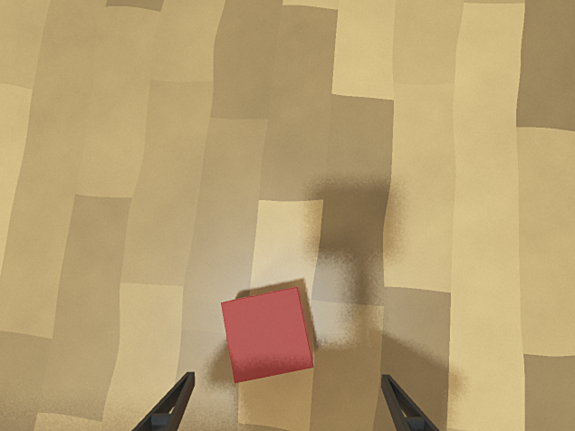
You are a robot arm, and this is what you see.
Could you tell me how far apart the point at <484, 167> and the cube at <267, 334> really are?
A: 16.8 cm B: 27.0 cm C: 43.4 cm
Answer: A
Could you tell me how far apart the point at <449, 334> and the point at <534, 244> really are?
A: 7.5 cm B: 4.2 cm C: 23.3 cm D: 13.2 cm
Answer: A
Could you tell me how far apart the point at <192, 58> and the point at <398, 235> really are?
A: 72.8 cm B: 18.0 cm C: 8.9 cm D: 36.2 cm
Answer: B
